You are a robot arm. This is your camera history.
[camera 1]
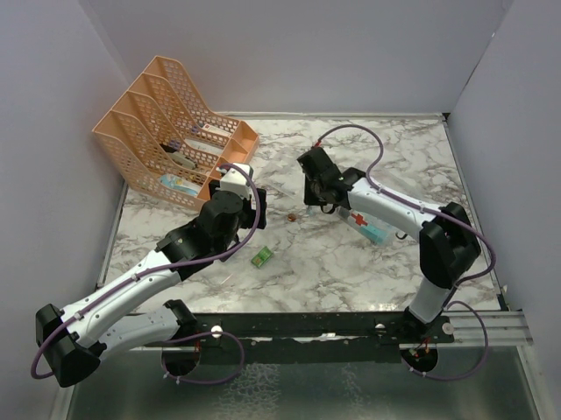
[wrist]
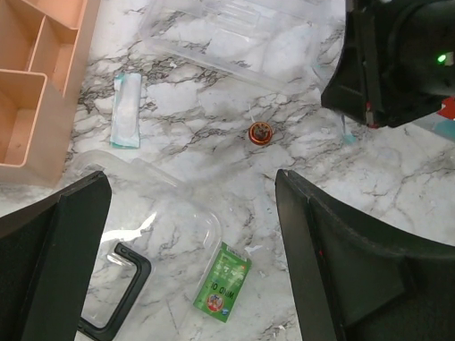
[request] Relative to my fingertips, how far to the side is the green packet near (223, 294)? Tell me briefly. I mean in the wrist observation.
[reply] Approximately 2.0cm right.
